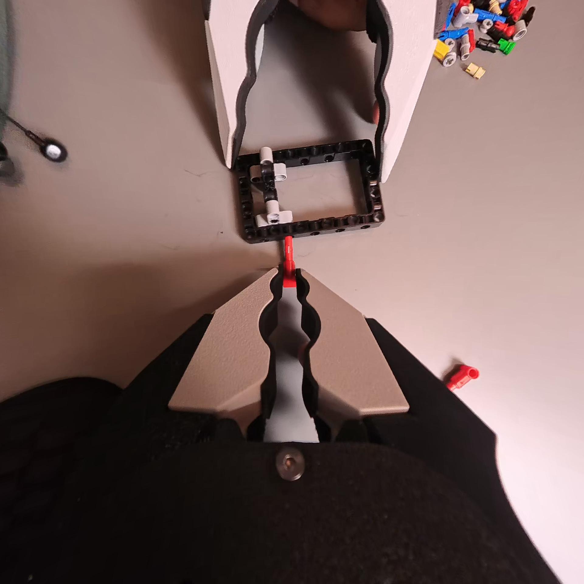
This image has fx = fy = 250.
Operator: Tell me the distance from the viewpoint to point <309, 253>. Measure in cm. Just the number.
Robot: 16.1
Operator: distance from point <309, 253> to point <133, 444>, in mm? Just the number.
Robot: 130
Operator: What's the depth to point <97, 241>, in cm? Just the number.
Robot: 15.4
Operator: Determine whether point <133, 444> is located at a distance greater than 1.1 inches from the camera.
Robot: Yes.
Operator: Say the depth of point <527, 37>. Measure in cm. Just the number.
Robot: 18.6
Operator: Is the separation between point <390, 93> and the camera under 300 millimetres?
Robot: Yes.
